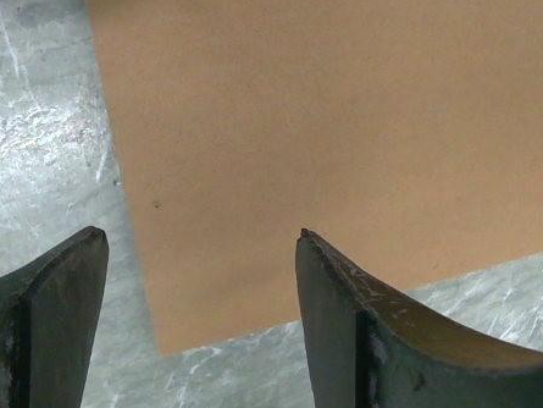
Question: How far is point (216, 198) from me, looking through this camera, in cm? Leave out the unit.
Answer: 26.1

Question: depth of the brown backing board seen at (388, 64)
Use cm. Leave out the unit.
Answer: 25.5

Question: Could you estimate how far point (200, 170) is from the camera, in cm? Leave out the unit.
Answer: 25.0

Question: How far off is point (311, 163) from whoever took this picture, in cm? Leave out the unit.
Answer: 26.9

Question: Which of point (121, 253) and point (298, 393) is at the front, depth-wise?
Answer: point (121, 253)

